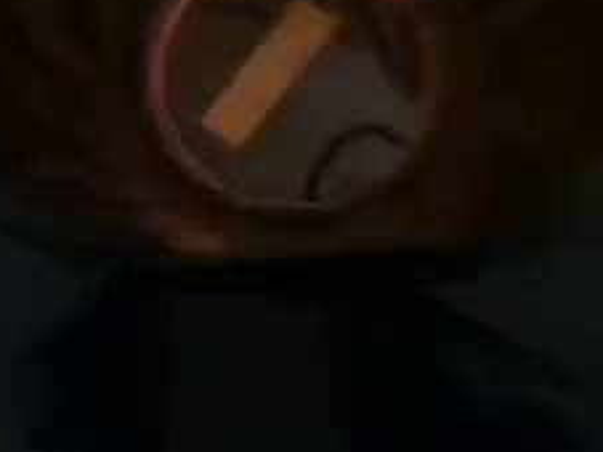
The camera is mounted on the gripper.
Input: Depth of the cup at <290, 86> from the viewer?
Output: 16.2 centimeters
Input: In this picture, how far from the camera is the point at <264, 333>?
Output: 16.7 centimeters
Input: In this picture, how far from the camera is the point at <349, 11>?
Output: 16.2 centimeters
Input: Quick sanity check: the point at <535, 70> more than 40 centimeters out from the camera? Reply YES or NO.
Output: NO
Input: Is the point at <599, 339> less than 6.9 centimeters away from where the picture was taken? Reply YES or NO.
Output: NO
